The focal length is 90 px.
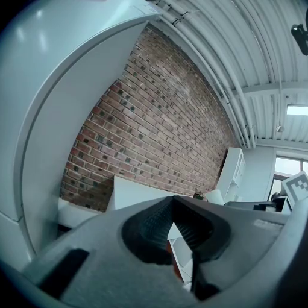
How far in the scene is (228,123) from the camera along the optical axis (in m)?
1.518

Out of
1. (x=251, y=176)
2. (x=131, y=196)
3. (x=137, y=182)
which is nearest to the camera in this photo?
(x=131, y=196)

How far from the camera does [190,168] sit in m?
1.153

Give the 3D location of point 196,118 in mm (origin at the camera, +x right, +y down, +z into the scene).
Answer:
(562, -493, 1081)

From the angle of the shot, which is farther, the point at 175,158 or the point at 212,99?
the point at 212,99

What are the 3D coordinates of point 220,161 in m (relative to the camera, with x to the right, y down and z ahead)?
(1.342, 0.166, 1.532)

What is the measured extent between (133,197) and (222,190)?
5.331 ft

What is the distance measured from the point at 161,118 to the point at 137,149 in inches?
15.47

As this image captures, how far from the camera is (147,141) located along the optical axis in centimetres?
85.3

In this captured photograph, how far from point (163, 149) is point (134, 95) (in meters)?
0.589

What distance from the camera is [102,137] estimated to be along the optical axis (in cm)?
69.1

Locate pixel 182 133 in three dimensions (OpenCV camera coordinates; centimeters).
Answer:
(32.8, -24.3, 101.5)

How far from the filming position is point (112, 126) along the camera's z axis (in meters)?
0.712

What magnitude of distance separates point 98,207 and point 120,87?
1071mm

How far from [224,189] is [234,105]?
5.257 feet

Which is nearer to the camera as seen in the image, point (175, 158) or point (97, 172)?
point (97, 172)

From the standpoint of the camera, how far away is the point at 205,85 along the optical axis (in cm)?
108.2

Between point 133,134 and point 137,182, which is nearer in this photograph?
point 133,134

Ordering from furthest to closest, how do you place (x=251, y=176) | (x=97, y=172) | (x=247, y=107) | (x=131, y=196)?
(x=251, y=176), (x=247, y=107), (x=97, y=172), (x=131, y=196)

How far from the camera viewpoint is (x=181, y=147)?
3.404 ft

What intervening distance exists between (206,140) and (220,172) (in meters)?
0.915

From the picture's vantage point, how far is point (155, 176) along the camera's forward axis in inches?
36.97

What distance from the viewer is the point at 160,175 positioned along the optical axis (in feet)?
3.171
